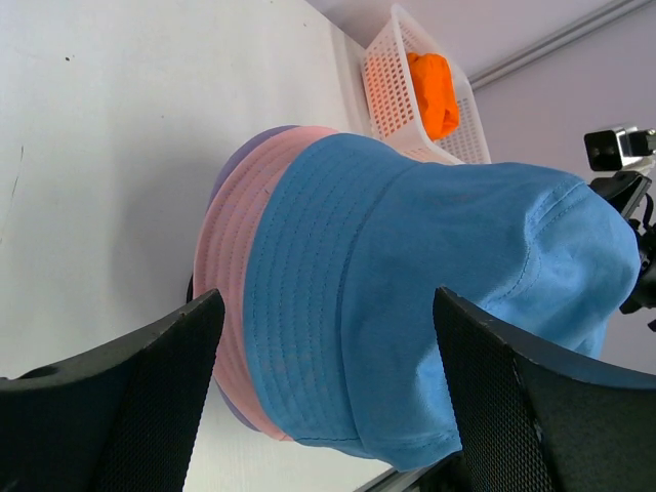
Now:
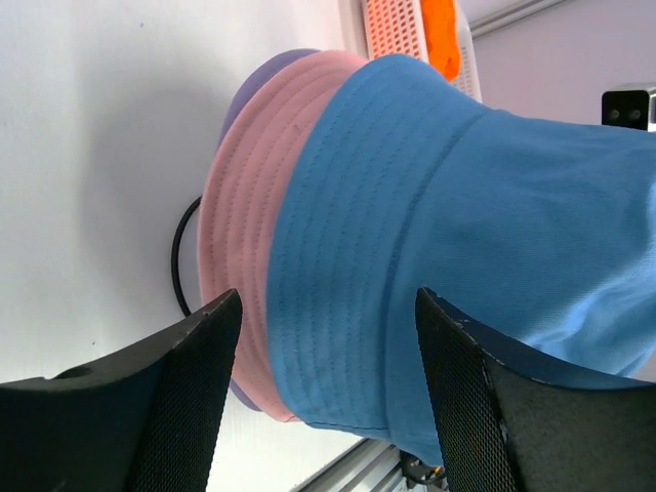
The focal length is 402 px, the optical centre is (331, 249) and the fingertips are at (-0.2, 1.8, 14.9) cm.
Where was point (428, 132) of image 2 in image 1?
[364, 187]
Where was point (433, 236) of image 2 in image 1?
[368, 267]
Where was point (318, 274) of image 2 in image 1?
[282, 304]
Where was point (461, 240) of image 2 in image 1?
[389, 268]
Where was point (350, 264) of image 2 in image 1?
[307, 295]
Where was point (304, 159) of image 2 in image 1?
[267, 216]
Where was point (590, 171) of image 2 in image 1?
[485, 205]
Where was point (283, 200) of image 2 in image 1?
[251, 248]
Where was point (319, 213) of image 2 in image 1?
[280, 257]
